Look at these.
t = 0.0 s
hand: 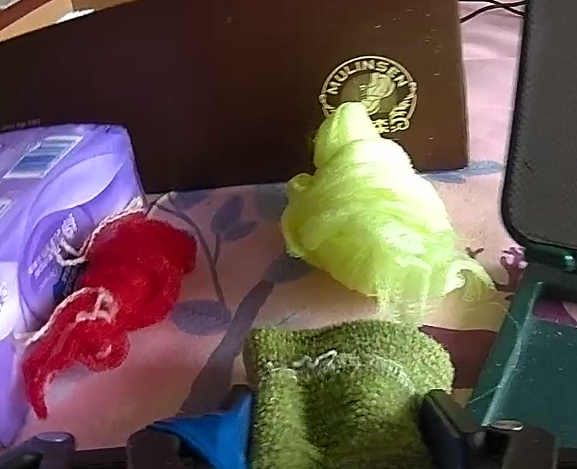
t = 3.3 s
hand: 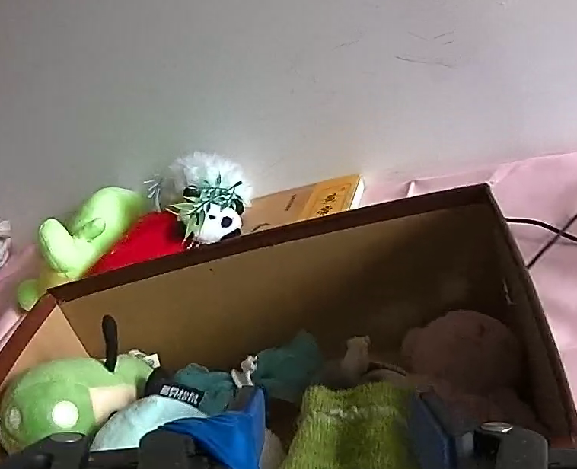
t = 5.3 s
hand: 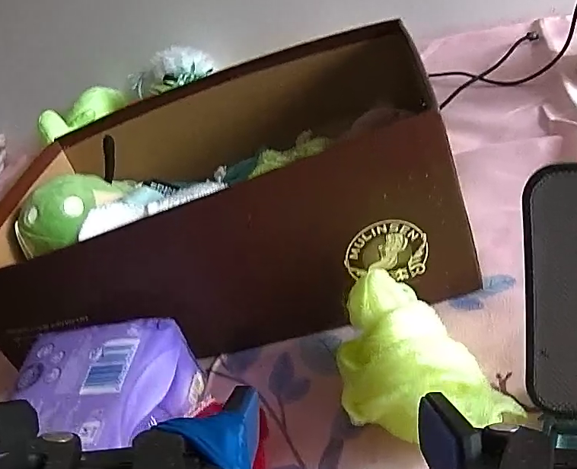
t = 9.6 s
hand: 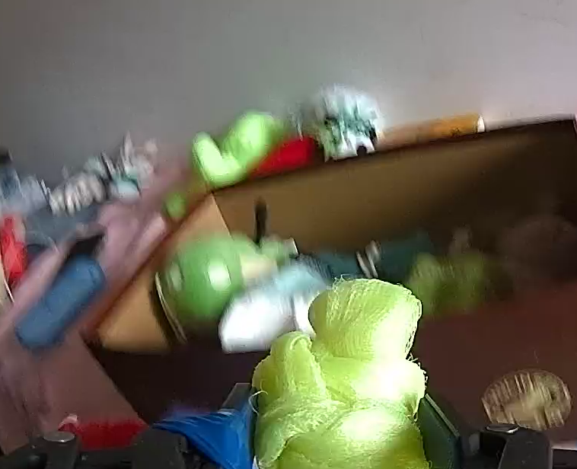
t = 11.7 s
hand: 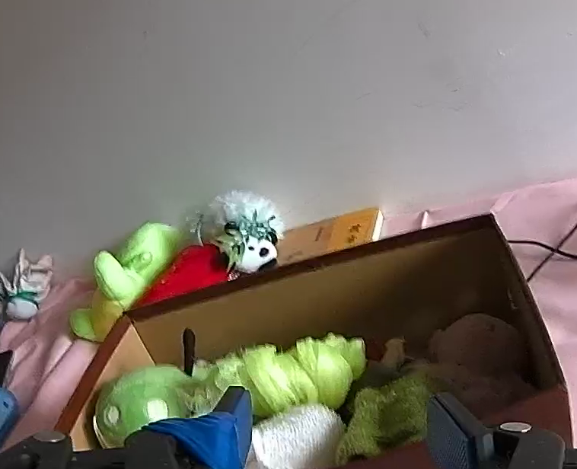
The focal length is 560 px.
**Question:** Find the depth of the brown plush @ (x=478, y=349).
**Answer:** About 36.4 cm from the camera.

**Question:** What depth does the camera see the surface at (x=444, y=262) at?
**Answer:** About 43.2 cm.

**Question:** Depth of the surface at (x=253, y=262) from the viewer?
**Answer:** Roughly 69.4 cm.

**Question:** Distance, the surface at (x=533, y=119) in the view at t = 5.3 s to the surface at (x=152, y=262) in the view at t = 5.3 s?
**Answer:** approx 32.9 cm

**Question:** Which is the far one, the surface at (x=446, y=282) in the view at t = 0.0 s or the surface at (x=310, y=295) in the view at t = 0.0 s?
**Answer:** The surface at (x=310, y=295) in the view at t = 0.0 s, by depth.

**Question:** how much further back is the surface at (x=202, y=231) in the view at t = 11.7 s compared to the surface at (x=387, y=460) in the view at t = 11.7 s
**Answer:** Something like 49.5 cm.

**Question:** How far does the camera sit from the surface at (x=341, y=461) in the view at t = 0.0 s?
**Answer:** Depth: 11.9 cm.

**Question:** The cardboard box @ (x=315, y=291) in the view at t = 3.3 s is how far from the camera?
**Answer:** Looks like 37.9 cm.

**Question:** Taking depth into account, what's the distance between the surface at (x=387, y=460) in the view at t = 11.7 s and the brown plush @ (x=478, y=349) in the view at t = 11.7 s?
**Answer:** Just about 15.1 cm.

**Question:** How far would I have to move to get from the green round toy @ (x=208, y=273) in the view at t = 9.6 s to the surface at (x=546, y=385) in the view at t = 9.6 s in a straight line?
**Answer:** Somewhere around 24.7 cm.

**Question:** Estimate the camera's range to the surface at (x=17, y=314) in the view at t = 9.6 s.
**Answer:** Its depth is about 77.7 cm.

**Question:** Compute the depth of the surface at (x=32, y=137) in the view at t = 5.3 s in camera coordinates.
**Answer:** Maybe 89.4 cm.

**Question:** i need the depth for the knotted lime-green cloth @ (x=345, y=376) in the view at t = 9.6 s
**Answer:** About 13.2 cm from the camera.

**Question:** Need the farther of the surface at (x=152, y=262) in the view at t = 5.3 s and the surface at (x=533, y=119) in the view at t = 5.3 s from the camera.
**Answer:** The surface at (x=533, y=119) in the view at t = 5.3 s is the farther one.

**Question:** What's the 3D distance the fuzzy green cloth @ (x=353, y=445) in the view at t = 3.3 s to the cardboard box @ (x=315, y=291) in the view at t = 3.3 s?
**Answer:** Roughly 16.1 cm.

